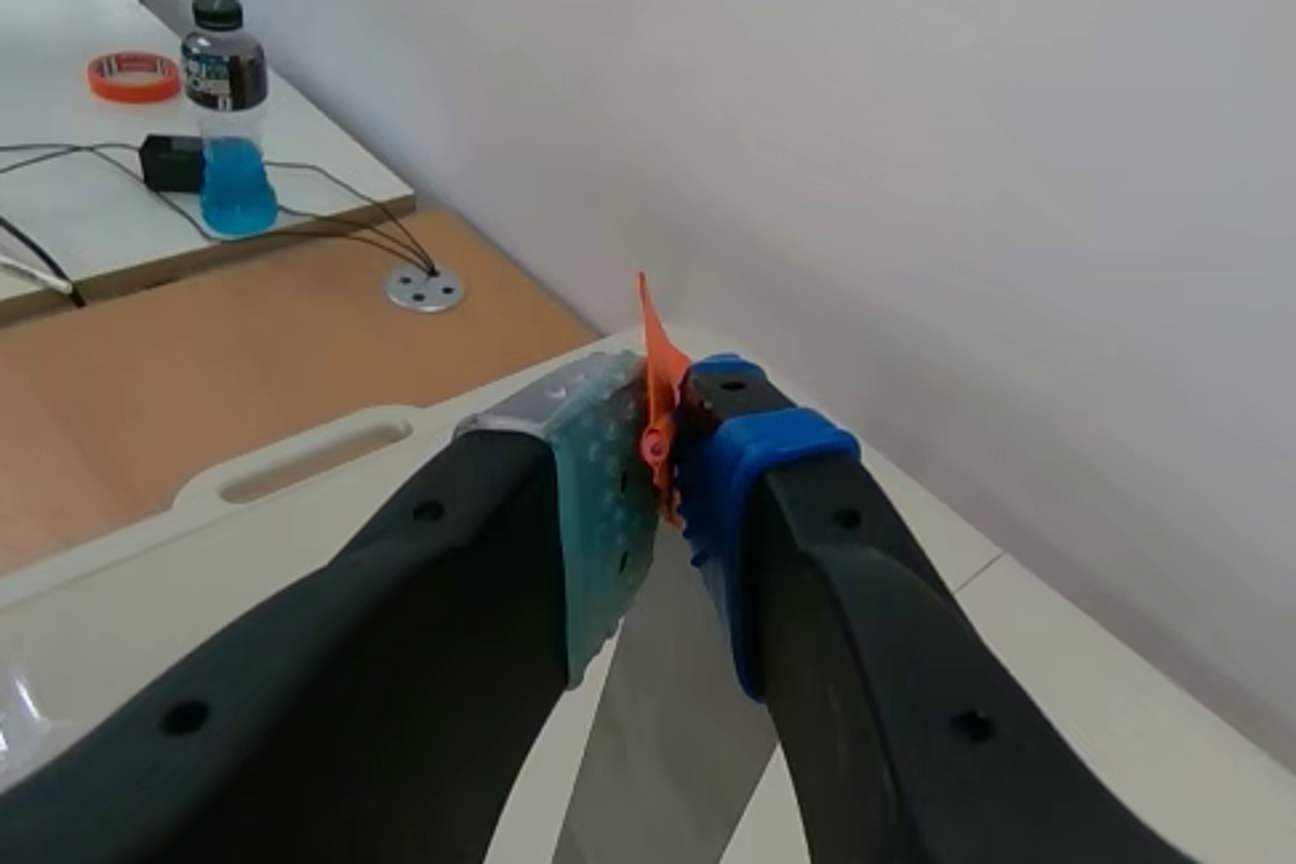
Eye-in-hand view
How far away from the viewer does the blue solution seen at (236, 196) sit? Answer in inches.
39.0 inches
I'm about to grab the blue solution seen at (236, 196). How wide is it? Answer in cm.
5.9 centimeters
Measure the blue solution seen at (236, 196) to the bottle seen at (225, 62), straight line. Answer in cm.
14.4 centimeters
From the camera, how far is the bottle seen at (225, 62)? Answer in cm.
89.5 centimeters
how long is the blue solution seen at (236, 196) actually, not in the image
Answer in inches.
3.7 inches
